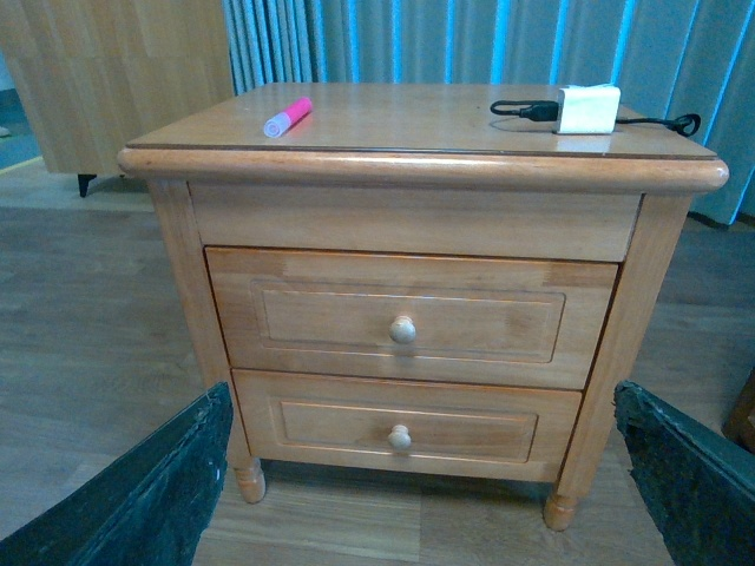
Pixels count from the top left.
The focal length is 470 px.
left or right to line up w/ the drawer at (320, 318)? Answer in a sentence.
That's left.

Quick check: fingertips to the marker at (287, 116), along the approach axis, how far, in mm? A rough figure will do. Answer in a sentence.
I'd say 372 millimeters.

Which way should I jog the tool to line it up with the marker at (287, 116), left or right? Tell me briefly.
Left.

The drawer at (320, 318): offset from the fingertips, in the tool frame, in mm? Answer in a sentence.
Go 67 millimeters to the left, 190 millimeters down and 313 millimeters forward.

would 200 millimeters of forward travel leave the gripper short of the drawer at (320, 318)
Yes

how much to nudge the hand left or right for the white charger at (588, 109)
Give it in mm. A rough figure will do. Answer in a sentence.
It's 171 millimeters to the right.

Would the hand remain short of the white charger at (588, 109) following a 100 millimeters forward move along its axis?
Yes

